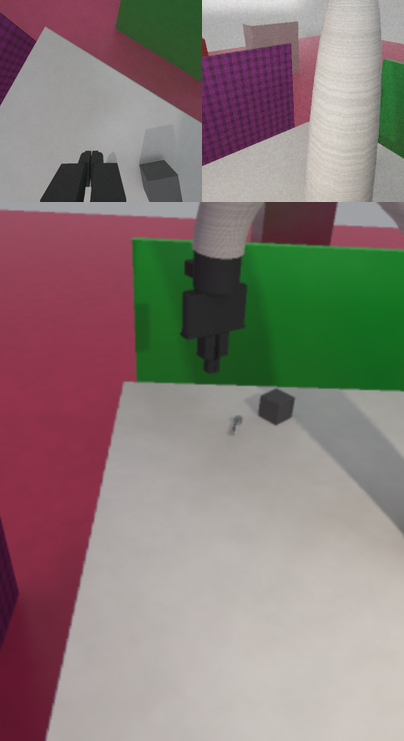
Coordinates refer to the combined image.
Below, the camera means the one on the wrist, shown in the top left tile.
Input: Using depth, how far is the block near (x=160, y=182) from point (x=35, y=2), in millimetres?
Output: ~1092 millimetres
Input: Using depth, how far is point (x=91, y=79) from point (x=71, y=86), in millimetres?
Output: ~34 millimetres
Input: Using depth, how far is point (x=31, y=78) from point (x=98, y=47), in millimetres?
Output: ~704 millimetres
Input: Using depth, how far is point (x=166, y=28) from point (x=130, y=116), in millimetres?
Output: ~561 millimetres
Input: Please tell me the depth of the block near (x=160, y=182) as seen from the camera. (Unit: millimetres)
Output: Roughly 181 millimetres from the viewpoint.
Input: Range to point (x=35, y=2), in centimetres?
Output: Point (x=35, y=2) sits about 83.3 centimetres away.
